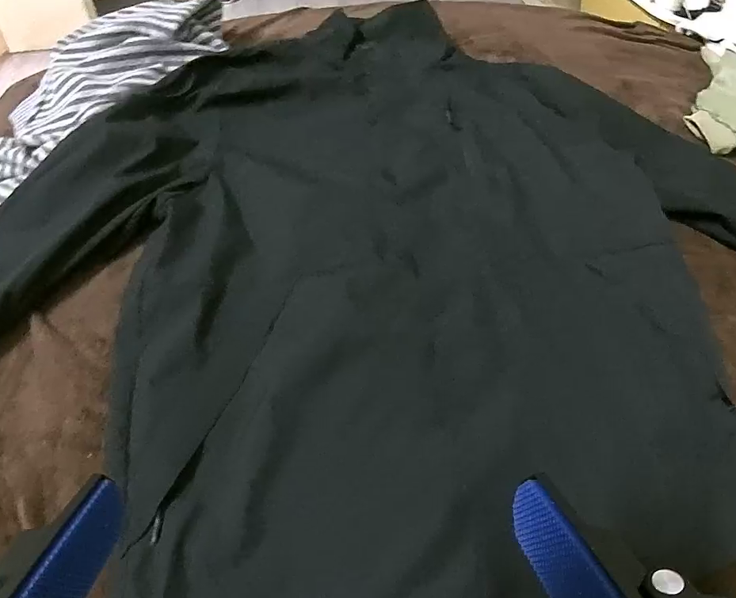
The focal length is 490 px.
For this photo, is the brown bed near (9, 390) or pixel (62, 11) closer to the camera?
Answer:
the brown bed near (9, 390)
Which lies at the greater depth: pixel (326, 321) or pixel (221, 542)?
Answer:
pixel (326, 321)
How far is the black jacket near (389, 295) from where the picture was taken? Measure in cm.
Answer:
41.4 centimeters
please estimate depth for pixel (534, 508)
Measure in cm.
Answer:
10.2 centimeters
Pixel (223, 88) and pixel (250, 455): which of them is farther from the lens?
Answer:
pixel (223, 88)
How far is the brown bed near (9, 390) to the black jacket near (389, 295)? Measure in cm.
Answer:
37.1 centimeters
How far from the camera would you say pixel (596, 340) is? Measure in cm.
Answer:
39.6 centimeters
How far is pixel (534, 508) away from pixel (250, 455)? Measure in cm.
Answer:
27.5 centimeters
